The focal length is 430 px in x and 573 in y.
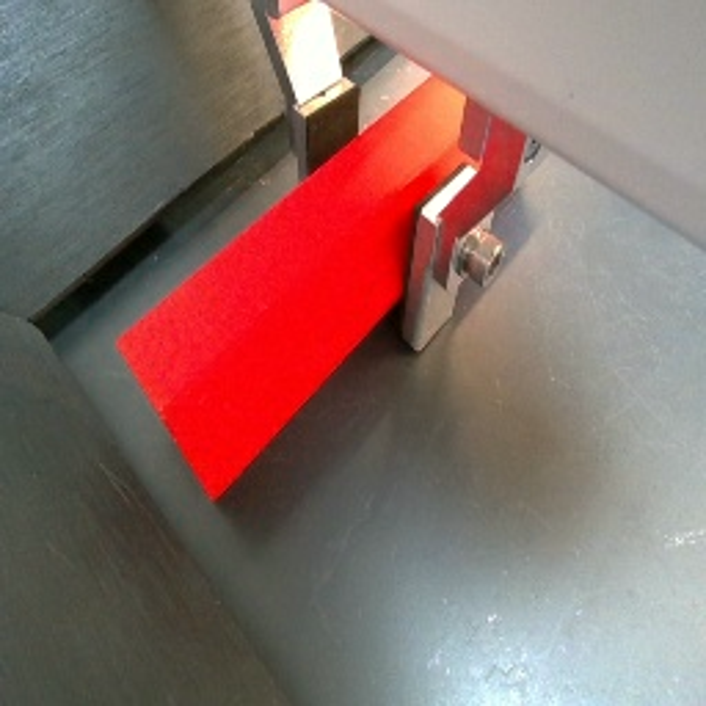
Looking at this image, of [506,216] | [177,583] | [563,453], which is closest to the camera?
[177,583]

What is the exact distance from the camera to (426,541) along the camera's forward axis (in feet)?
0.37

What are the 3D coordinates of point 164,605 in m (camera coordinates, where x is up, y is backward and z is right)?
(-0.040, -0.091, -0.038)

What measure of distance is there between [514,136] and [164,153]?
0.393 feet

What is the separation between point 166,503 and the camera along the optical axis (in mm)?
118

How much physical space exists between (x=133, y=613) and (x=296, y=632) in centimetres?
3.7

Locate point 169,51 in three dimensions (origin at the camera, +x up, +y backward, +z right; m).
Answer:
(0.084, -0.157, -0.064)

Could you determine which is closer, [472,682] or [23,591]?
[23,591]

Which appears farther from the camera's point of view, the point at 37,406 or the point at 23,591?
the point at 37,406

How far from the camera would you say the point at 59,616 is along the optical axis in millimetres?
76

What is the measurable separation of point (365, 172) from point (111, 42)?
0.330ft

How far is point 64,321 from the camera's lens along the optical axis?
0.475 feet

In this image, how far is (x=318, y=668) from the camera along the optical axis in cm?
10.0

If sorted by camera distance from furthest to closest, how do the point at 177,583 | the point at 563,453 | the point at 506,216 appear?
the point at 506,216, the point at 563,453, the point at 177,583

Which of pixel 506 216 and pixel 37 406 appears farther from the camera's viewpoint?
pixel 506 216

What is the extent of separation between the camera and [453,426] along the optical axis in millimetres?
127

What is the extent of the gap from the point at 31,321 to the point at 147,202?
0.05 m

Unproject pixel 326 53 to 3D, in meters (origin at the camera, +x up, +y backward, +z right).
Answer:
(0.068, -0.129, -0.005)

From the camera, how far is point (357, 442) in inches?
4.92

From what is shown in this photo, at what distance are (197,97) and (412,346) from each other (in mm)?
107

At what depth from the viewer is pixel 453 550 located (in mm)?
111

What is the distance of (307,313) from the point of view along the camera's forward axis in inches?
4.14

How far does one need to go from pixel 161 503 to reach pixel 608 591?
11.7 cm
